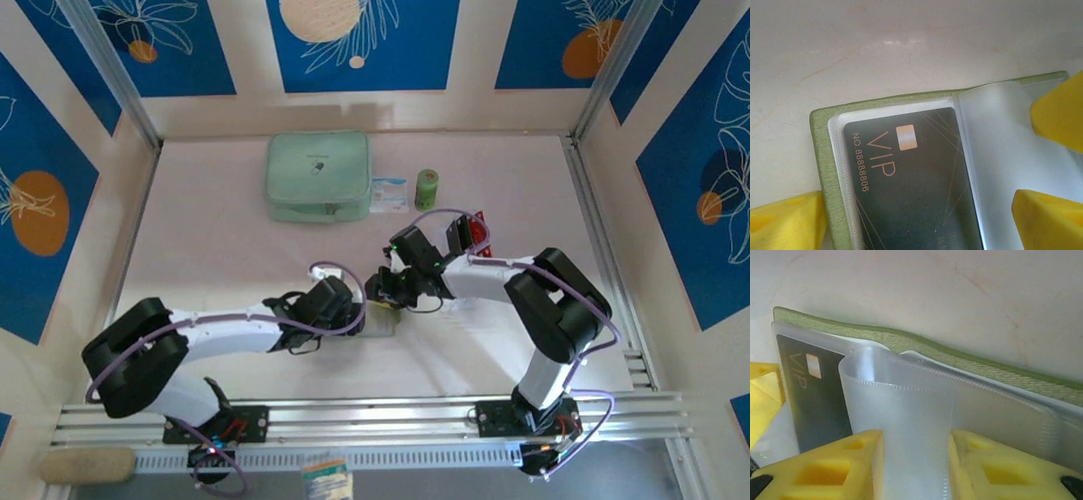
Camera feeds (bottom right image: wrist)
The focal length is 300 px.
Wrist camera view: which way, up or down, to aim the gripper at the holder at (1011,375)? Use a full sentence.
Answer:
Judging by the wrist camera, the tool tip reaches alignment with the holder at (1011,375) by moving up.
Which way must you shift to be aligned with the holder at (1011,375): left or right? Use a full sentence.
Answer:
Compared with the jaws, the holder at (1011,375) is off to the right.
